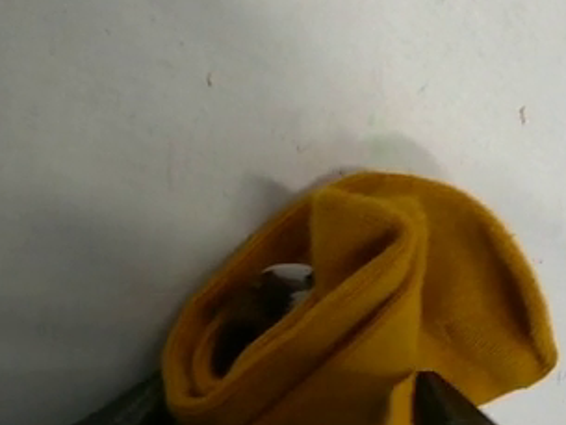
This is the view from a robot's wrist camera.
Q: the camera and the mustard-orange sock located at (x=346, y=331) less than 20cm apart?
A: Yes.
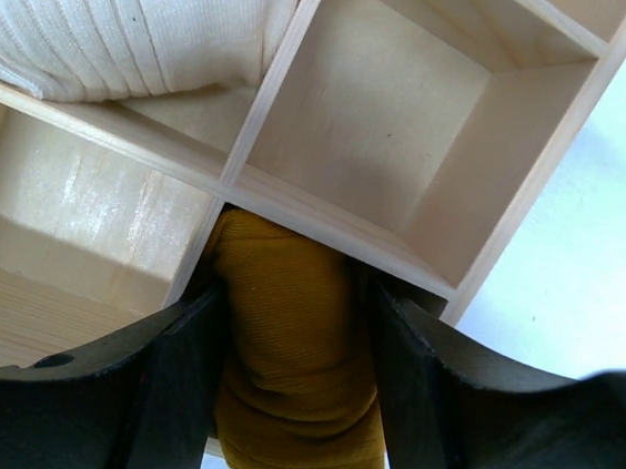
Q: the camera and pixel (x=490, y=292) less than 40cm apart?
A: Yes.
